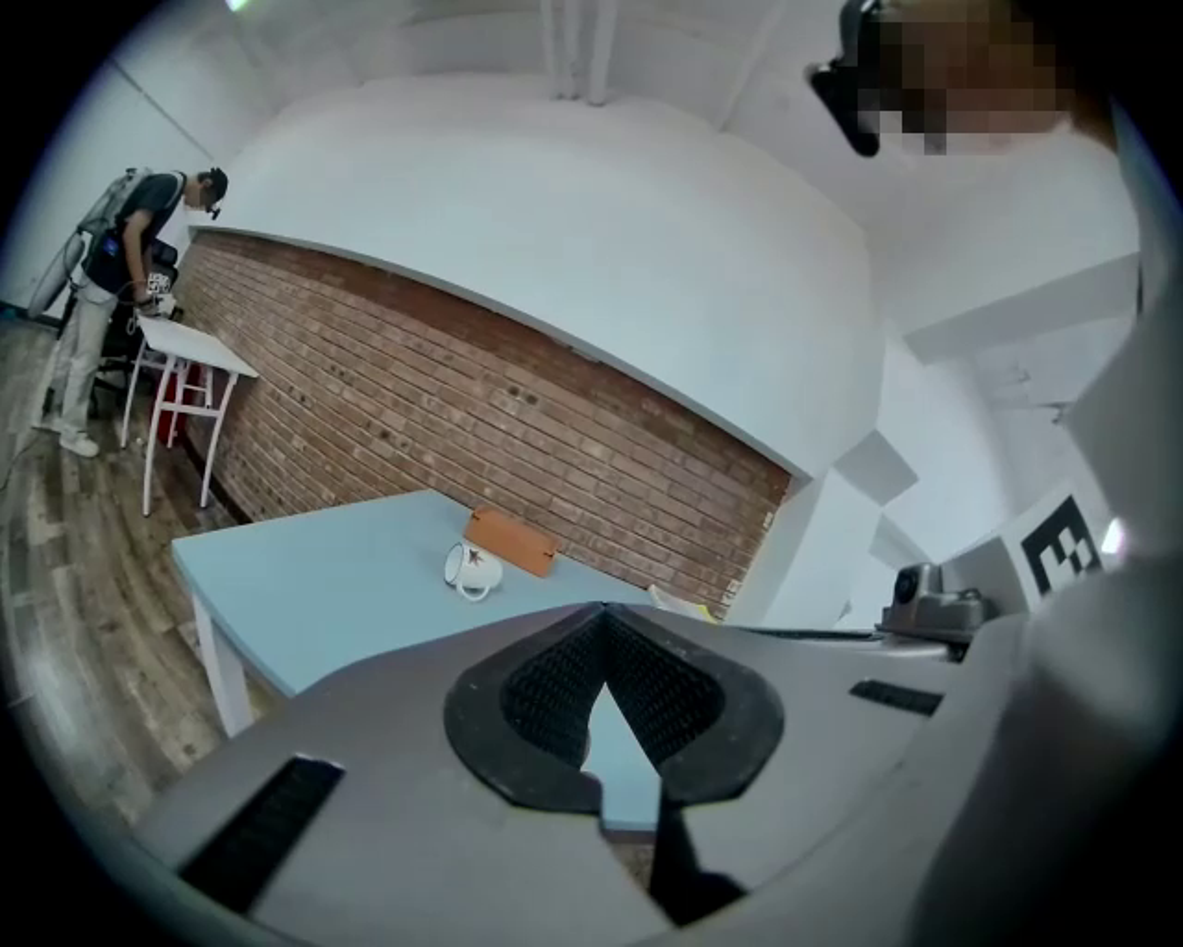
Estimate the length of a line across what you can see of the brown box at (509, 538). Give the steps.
True size ≈ 24.4 cm
Edges: (470, 519), (554, 561)
Size in the image = sqrt((554 - 470)^2 + (561 - 519)^2) = 94 px
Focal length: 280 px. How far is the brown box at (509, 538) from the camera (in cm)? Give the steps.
Depth = focal length * true size / size in the image = 280 * 24.4 / 94 = 72.7 cm
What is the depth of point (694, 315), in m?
0.838
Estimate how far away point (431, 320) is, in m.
0.894
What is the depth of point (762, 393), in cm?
86.5
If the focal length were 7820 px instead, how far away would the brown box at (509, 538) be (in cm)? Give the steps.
Depth = focal length * true size / size in the image = 7820 * 24.4 / 94 = 2029.9 cm
